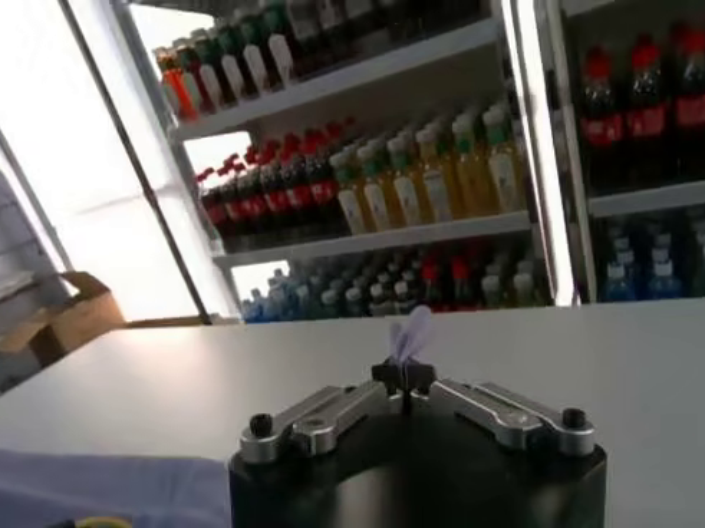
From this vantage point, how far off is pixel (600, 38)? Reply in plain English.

Relative to the camera, pixel (600, 38) sits at a depth of 101.8 cm.

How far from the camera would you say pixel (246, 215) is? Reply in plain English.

The depth of pixel (246, 215) is 128.7 cm.

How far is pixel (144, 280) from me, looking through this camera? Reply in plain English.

From the lens, pixel (144, 280) is about 275.3 cm away.

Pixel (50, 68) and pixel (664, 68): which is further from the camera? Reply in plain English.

Between pixel (50, 68) and pixel (664, 68), the object deeper in the scene is pixel (50, 68).

